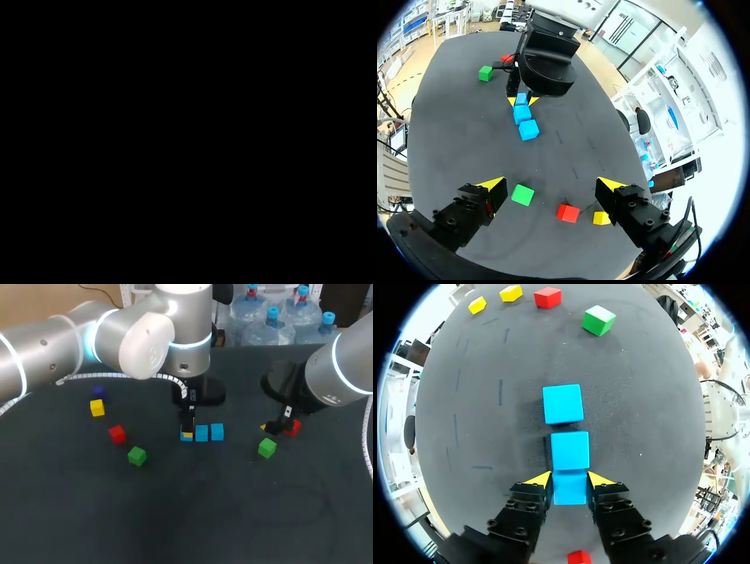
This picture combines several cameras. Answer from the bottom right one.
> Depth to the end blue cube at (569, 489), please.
Roughly 3.8 in
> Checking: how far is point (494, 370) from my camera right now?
Roughly 4.7 in
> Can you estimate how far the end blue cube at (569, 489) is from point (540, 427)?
Roughly 2.6 in
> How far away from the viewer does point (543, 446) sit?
Roughly 4.8 in
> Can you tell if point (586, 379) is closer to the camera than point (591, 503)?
No
